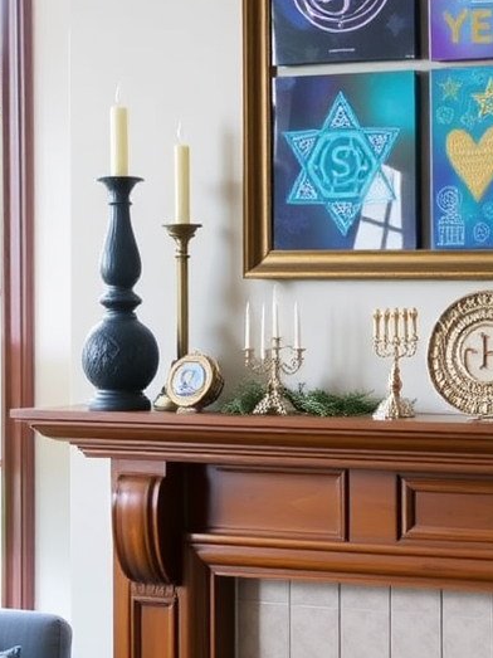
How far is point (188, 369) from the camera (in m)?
3.906
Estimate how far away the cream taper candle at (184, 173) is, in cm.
390.4
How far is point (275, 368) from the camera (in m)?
3.893
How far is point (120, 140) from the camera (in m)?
3.922
